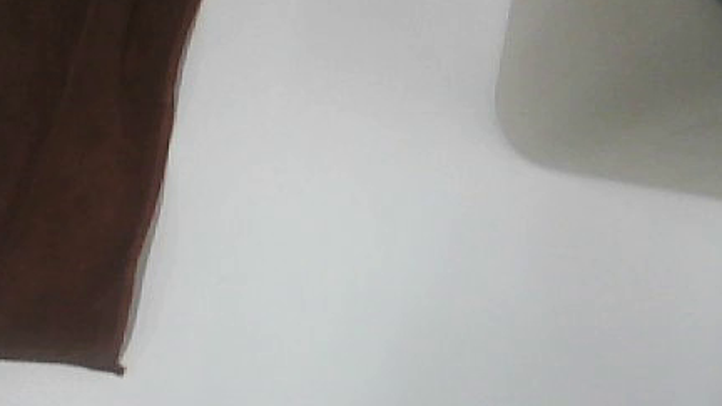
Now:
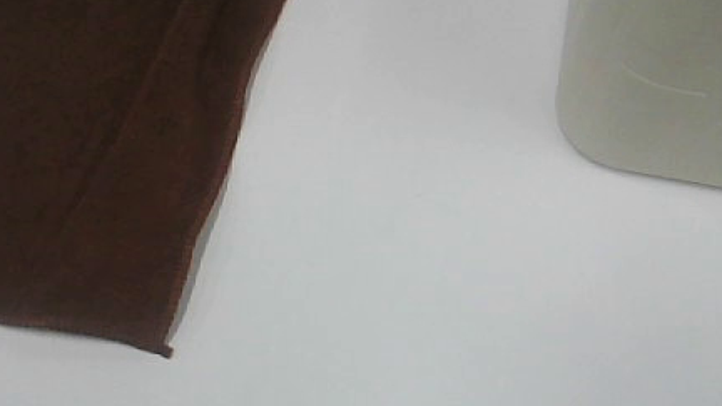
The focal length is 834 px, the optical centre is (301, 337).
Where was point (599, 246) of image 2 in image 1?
[523, 247]
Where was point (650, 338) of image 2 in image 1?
[563, 338]
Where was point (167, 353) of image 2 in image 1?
[120, 371]
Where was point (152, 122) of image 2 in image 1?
[80, 127]
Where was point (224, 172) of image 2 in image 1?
[159, 180]
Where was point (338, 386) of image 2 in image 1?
[279, 397]
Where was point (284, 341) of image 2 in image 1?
[228, 356]
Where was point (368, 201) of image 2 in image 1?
[303, 206]
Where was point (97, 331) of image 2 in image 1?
[49, 356]
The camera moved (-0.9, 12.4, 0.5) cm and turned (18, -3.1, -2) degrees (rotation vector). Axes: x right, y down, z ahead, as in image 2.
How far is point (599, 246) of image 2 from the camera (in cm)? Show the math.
Same point in image 1: (523, 247)
Lens distortion: small
Without the rotation = (523, 247) rotated by (-18, 3.1, 2) degrees = (575, 522)
Parallax in y = 522 − 246 = 276 px
Pixels from centre = 522 − 337 = 185 px
Depth = (focal length × move down − pixels from centre × move ahead) / parallax = (834 × 12.4 − 185 × 0.5) / 276 = (10341.6 − 92.5) / 276 = 10249.1 / 276 = 37.1 cm
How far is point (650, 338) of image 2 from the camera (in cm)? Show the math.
Same point in image 1: (563, 338)
Lens distortion: small
Without the rotation = (563, 338) rotated by (-18, 3.1, 2) degrees = (625, 623)
Parallax in y = 623 − 338 = 285 px
Pixels from centre = 623 − 337 = 286 px
Depth = (focal length × move down − pixels from centre × move ahead) / parallax = (834 × 12.4 − 286 × 0.5) / 285 = (10341.6 − 143) / 285 = 10198.6 / 285 = 35.8 cm
